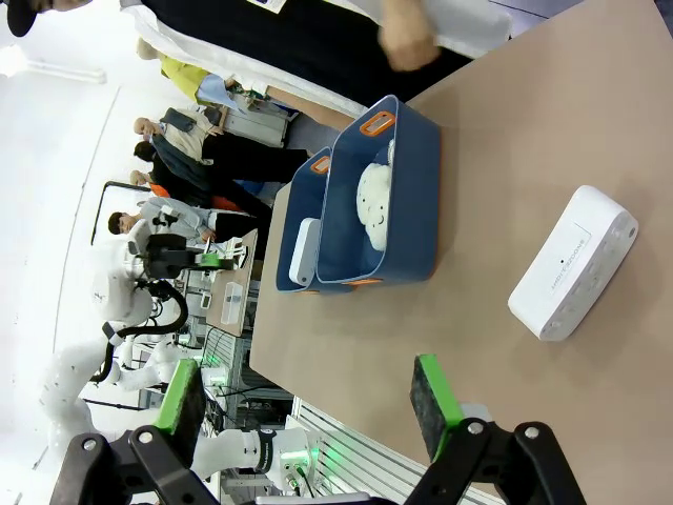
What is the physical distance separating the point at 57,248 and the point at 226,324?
2.201 metres

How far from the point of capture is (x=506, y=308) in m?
0.417

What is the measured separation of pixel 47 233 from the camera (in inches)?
115.11

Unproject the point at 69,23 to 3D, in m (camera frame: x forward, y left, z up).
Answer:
(2.472, 2.561, 2.263)

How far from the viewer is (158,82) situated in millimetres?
3437

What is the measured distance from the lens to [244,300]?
2.057 m

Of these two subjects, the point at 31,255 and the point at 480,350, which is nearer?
the point at 480,350

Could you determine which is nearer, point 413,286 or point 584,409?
point 584,409

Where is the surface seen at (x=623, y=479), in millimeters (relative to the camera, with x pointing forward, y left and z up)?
(227, -254, -195)

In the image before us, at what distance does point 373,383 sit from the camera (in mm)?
628

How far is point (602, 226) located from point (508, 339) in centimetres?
19.2

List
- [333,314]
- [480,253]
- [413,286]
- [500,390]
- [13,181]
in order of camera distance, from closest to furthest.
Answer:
[500,390]
[480,253]
[413,286]
[333,314]
[13,181]

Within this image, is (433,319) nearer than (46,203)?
Yes

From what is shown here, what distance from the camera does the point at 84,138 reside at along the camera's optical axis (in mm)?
3168

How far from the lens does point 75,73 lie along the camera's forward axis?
304.2cm

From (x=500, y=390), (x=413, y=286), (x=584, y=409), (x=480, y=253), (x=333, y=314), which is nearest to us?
(x=584, y=409)

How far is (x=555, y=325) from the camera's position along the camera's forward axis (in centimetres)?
29.4

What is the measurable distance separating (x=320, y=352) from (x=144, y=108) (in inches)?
150.02

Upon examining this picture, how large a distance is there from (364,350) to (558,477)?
624 millimetres

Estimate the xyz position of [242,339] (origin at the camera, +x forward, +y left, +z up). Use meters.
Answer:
(2.071, 0.534, -0.447)

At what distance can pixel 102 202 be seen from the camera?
3231 mm

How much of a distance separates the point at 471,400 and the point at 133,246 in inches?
25.92

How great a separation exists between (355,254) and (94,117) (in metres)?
3.926
